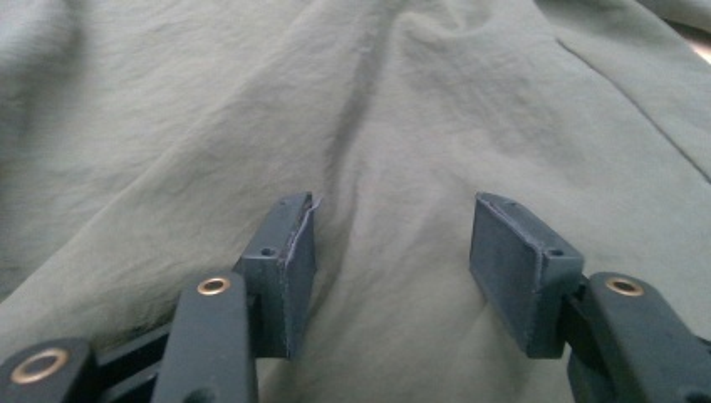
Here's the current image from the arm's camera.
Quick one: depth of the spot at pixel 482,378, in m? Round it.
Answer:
I'd say 0.08 m.
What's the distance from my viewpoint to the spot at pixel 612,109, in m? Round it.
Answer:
Its depth is about 0.13 m.
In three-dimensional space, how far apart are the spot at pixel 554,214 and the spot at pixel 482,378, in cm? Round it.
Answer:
The distance is about 5 cm.
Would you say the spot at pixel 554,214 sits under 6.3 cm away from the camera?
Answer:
no
